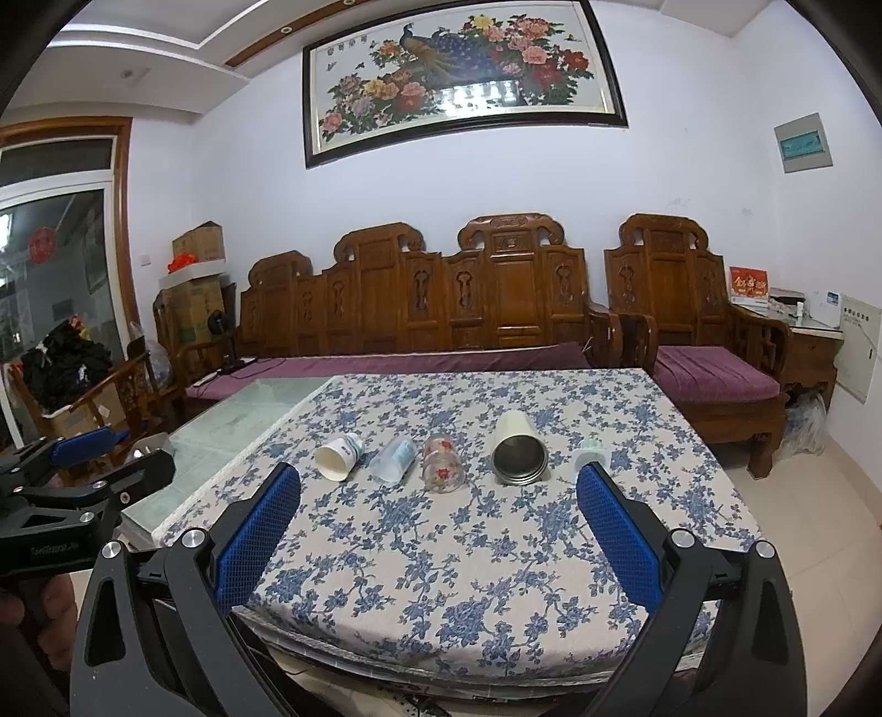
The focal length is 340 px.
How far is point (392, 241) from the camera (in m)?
1.673
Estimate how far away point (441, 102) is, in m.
1.374
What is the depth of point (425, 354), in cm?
162.2
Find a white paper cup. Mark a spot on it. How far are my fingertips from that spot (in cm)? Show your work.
Where the fingertips would meet: at (441, 465), depth ≈ 12.9 cm
White paper cup: at (335, 459), depth ≈ 55.6 cm
Forward = object depth - fingertip depth = 55.6 - 12.9 = 42.7 cm
Right of the fingertips ≈ -18.0 cm
Down from the fingertips ≈ 11.5 cm
Distance = √(forward² + right² + down²) = √(42.7² + (-18.0)² + 11.5²) = 47.7 cm
